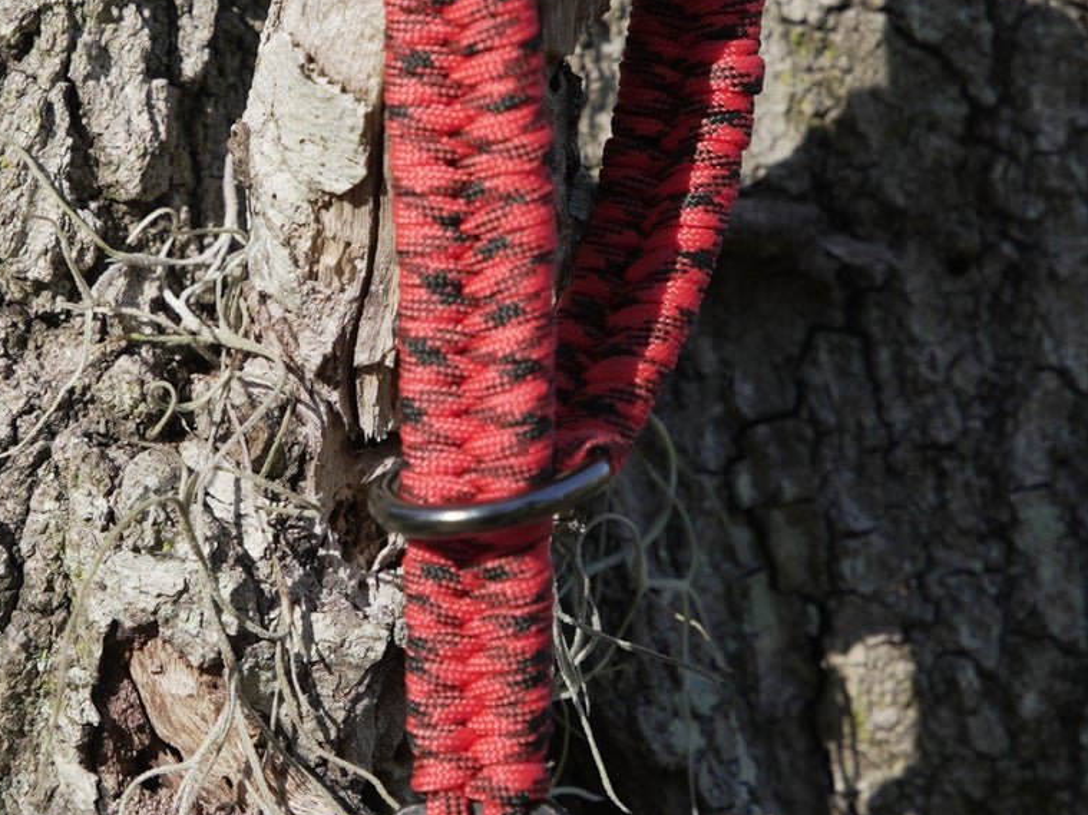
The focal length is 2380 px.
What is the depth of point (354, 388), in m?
0.38
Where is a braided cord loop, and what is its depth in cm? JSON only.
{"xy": [498, 145], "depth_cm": 33.9}
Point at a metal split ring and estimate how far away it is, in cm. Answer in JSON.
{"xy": [498, 507], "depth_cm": 33.8}
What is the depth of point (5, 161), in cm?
38.5
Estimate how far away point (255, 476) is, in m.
0.39
